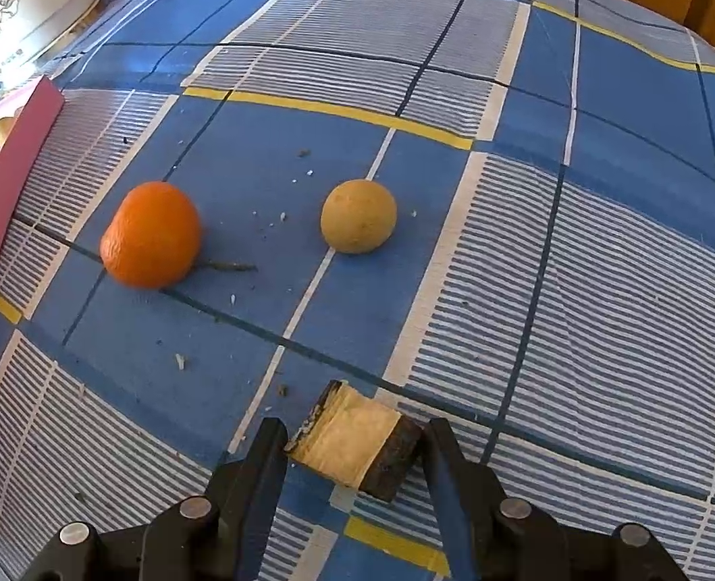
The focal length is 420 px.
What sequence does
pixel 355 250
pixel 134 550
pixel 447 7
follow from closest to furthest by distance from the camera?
pixel 134 550, pixel 355 250, pixel 447 7

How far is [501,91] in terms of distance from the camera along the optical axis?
17.9 cm

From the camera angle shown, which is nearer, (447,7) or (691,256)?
(691,256)

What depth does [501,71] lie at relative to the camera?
186mm

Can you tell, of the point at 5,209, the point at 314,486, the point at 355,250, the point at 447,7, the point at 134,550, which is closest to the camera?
the point at 134,550

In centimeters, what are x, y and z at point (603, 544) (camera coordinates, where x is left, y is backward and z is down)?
(-5.1, -6.2, 5.1)

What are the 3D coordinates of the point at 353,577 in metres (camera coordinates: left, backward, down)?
(0.001, -0.104, 0.087)

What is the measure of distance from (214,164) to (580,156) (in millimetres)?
167

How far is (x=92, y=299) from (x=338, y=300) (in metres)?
0.110

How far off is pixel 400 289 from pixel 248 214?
0.231ft

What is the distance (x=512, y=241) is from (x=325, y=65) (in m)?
0.138

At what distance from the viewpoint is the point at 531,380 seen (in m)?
0.124

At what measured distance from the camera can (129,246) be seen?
130mm

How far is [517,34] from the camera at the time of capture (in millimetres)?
200

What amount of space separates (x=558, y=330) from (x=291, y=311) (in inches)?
3.70

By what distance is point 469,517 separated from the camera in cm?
7.3

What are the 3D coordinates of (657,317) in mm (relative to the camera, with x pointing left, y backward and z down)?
(-114, -127, 8)

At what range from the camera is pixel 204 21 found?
24.4 centimetres

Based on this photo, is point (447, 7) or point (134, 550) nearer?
point (134, 550)

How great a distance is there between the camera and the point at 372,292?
0.477ft

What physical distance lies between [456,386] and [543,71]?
0.572 ft

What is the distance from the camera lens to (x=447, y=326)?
5.37 inches
